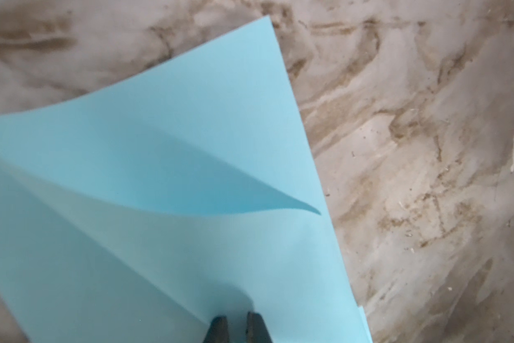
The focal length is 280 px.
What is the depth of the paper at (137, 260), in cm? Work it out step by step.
Physical size ~ 10.3 cm
Opposite edges: (1, 296), (328, 212)
Size in the image = sqrt((328 - 1)**2 + (296 - 212)**2) = 338 px
Depth = focal length * physical size / size in the image = 280 * 10.3 / 338 = 8.5 cm
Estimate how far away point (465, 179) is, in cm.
11.9
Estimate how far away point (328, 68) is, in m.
0.095
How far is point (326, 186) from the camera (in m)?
0.101
